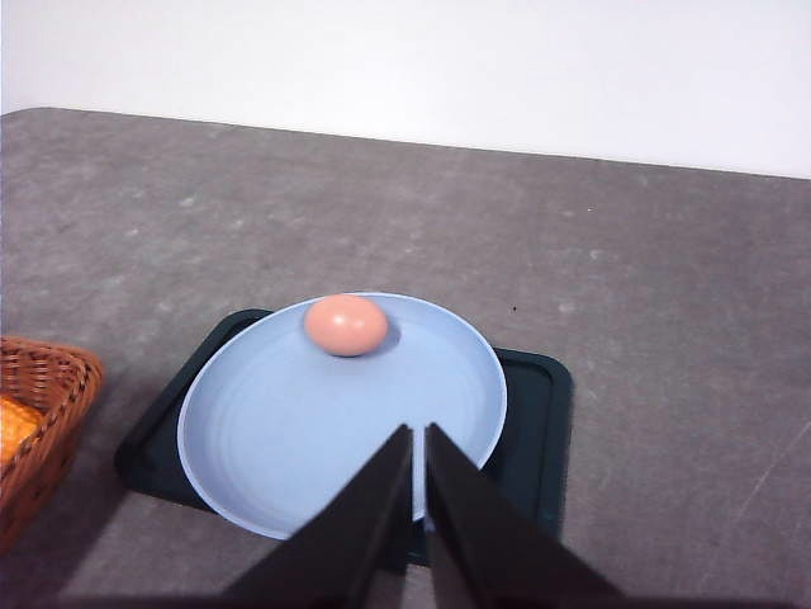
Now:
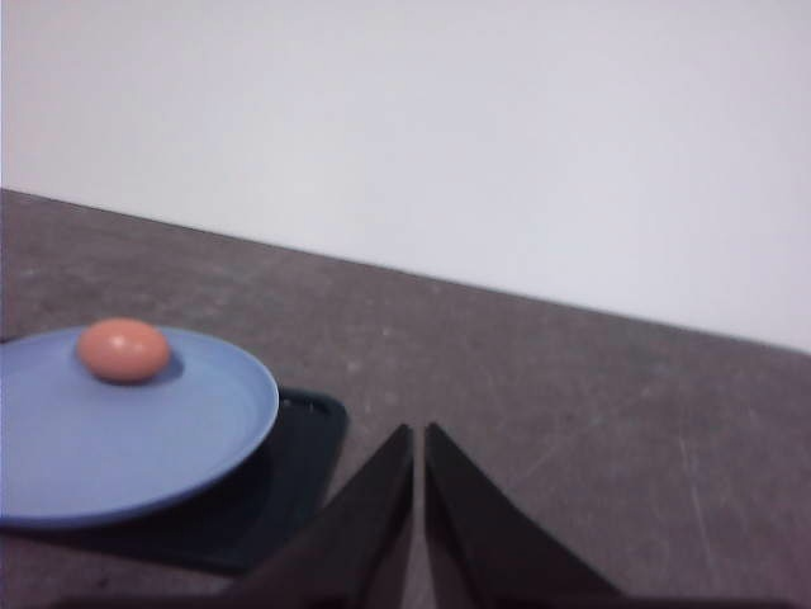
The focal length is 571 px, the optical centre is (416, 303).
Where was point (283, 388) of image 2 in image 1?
[499, 350]
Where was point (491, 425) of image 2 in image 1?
[738, 378]
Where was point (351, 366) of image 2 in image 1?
[564, 307]
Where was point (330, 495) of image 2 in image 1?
[570, 481]
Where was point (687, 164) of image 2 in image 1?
out of view
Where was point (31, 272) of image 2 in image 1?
[240, 222]
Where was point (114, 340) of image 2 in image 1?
[337, 319]
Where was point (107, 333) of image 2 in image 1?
[328, 311]
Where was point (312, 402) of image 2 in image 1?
[532, 365]
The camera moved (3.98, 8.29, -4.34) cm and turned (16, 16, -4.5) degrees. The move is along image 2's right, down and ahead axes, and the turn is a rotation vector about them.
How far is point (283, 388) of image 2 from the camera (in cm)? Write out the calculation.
Same point in image 1: (499, 350)
Lens distortion: small
With the camera's turn undone = (499, 350) rotated by (-16, -16, 4.5) degrees = (327, 520)
Parallax in y = 520 - 388 = 132 px
Pixels from centre = 520 - 303 = 217 px
Depth = (focal length · move down - pixels from centre · move ahead) / parallax = (571 · 8.29 - 217 · (-4.34)) / 132 = (4733.59 - (-941.78)) / 132 = 5675.37 / 132 = 43.0 cm
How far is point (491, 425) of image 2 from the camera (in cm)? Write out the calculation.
Same point in image 1: (738, 378)
Lens distortion: small
With the camera's turn undone = (738, 378) rotated by (-16, -16, 4.5) degrees = (556, 553)
Parallax in y = 553 - 425 = 128 px
Pixels from centre = 553 - 303 = 250 px
Depth = (focal length · move down - pixels from centre · move ahead) / parallax = (571 · 8.29 - 250 · (-4.34)) / 128 = (4733.59 - (-1085)) / 128 = 5818.59 / 128 = 45.5 cm
